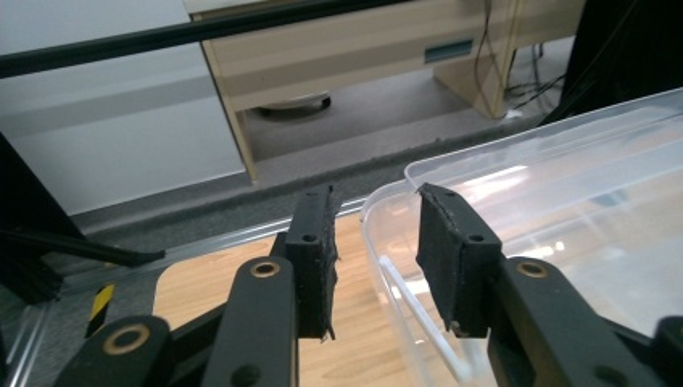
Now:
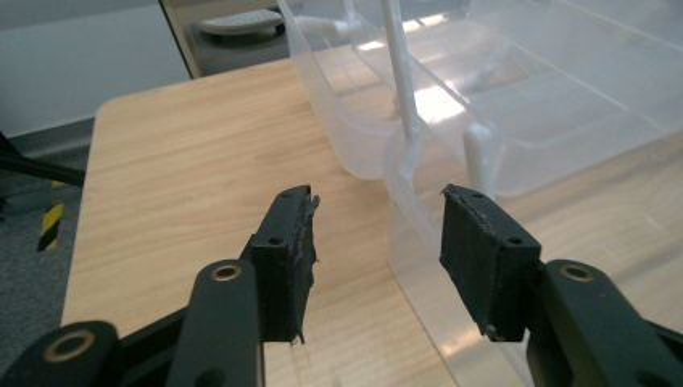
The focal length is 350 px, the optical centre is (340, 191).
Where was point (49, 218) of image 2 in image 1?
[99, 300]
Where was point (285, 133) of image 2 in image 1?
[356, 335]
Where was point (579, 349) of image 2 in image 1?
on the gripper
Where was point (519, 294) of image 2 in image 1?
on the gripper
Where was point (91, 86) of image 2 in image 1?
[149, 168]
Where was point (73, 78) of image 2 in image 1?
[134, 161]
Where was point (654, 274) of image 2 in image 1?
out of view
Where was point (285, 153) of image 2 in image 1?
[358, 372]
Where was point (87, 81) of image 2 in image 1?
[147, 164]
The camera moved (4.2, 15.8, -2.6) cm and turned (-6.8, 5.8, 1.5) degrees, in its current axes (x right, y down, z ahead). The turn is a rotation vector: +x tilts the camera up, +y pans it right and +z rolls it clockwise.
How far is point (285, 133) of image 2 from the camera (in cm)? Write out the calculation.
Same point in image 1: (356, 335)
Lens distortion: small
Corrected for the turn = (356, 335) rotated by (6.8, -5.8, -1.5) degrees = (324, 288)
Parallax in y = 288 - 133 = 155 px
Pixels from centre = 288 - 191 = 97 px
Depth = (focal length * move down - pixels from centre * move ahead) / parallax = (350 * 15.8 - 97 * (-2.6)) / 155 = (5530 - (-252.2)) / 155 = 5782.2 / 155 = 37.3 cm
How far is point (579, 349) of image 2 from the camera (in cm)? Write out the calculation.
Same point in image 1: it moves with the camera, so can't triangulate
Depth ≈ 5.3 cm
